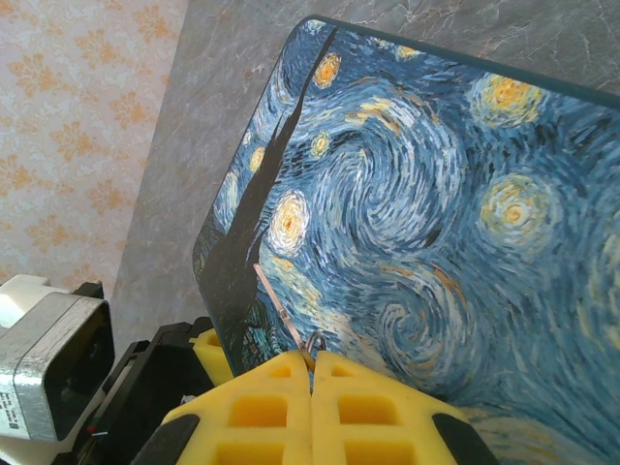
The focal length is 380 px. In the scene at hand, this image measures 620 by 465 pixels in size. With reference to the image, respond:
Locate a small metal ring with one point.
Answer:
(313,341)

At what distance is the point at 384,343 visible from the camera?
0.091 metres

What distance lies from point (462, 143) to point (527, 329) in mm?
43

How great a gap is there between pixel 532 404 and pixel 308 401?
0.129 feet

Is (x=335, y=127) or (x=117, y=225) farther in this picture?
(x=117, y=225)

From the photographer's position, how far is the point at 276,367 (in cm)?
8.2

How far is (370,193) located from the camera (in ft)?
0.348

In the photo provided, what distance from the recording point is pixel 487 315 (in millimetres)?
74

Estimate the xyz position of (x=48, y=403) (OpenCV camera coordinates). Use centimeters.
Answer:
(-9.4, 6.2, 13.4)

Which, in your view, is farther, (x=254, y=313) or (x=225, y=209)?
(x=225, y=209)

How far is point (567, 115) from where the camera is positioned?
0.072 m

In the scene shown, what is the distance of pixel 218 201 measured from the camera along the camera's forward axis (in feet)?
0.589

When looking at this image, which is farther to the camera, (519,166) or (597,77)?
(597,77)

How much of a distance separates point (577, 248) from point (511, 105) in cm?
3.4

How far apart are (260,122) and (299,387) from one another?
118 mm

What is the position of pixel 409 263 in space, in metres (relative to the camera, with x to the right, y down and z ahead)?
(0.023, 0.008, 0.090)

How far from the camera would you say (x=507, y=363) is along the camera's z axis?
7.0cm

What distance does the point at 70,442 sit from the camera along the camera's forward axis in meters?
0.166
